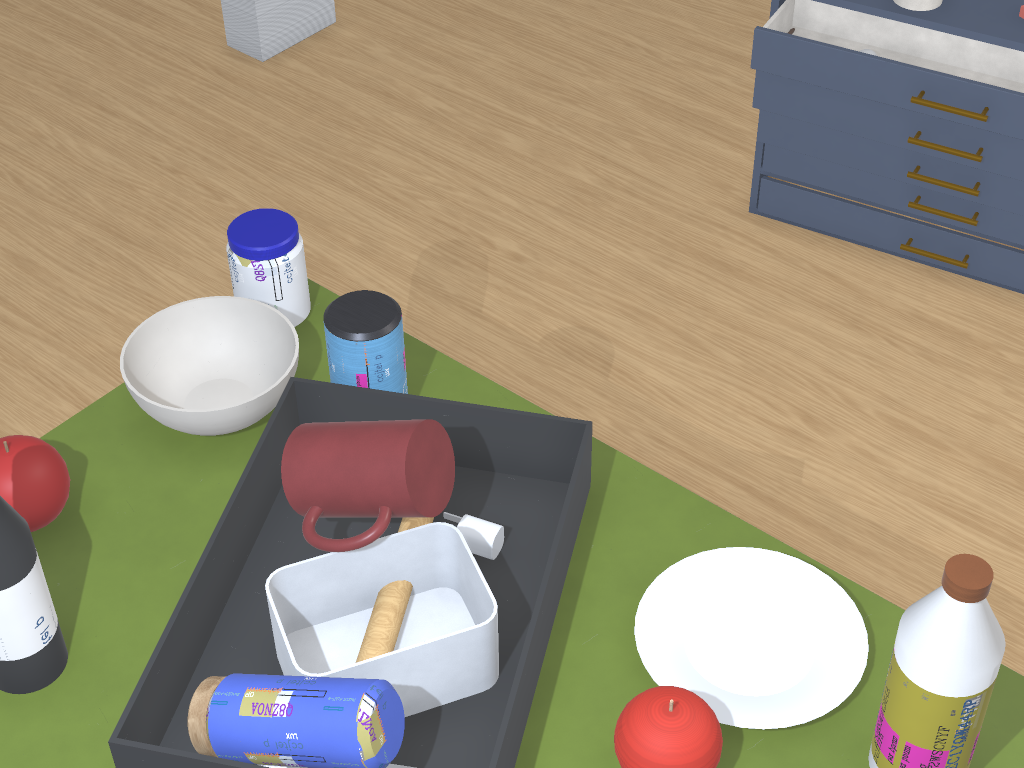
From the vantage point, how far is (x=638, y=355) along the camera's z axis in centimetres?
291.8

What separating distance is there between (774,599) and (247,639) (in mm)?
412

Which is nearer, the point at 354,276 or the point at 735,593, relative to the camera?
the point at 735,593

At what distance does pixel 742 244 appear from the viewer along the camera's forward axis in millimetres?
3165

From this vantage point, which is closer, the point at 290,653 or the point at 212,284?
the point at 290,653

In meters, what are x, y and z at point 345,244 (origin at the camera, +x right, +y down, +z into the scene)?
(-0.331, -0.277, 3.179)

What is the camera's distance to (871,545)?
2.565 metres

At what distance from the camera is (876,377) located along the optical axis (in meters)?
2.866

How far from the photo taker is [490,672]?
1186 millimetres

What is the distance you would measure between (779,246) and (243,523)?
2061 millimetres

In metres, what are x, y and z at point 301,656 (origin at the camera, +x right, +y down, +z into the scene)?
(-0.160, 0.208, 1.218)

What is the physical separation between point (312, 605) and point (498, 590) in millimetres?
149

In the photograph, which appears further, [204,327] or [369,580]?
[204,327]

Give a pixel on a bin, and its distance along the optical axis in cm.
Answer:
(436, 606), 125.4 cm

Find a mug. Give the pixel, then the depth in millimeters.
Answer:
[366,474], 1190 millimeters

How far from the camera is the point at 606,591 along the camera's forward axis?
1271 mm

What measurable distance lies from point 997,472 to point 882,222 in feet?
2.030

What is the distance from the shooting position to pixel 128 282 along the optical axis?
309.5 centimetres

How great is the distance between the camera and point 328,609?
1.235m
